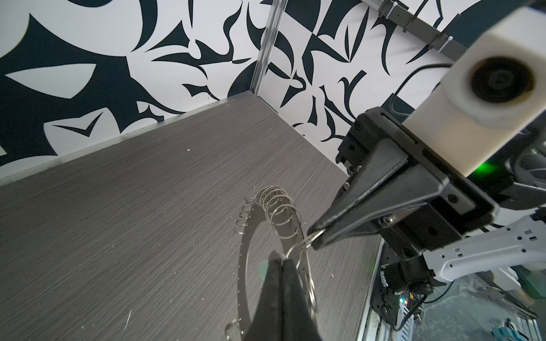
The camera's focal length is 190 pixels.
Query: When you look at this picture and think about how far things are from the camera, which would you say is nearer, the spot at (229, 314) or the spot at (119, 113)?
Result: the spot at (229, 314)
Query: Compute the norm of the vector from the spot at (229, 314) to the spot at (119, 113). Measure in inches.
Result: 20.0 inches
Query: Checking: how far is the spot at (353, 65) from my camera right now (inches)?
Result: 24.9 inches
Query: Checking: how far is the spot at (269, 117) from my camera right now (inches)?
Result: 30.7 inches
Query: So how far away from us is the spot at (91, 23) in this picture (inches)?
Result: 13.6 inches
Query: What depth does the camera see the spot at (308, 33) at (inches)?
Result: 26.3 inches
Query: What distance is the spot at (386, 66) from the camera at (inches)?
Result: 23.0 inches
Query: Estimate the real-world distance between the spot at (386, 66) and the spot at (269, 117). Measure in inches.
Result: 16.8 inches
